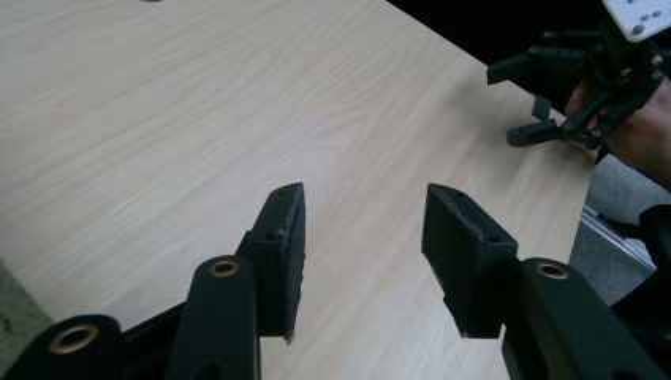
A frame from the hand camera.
What's the depth to the spot at (364, 149)?
A. 32.8 cm B. 287.6 cm C. 139.5 cm D. 67.6 cm

A

What's the depth to the spot at (643, 133)?
A. 32.9 cm B. 47.5 cm

A

What's the depth to the spot at (431, 40)?
A. 111.2 cm B. 29.2 cm C. 45.6 cm D. 71.2 cm

C

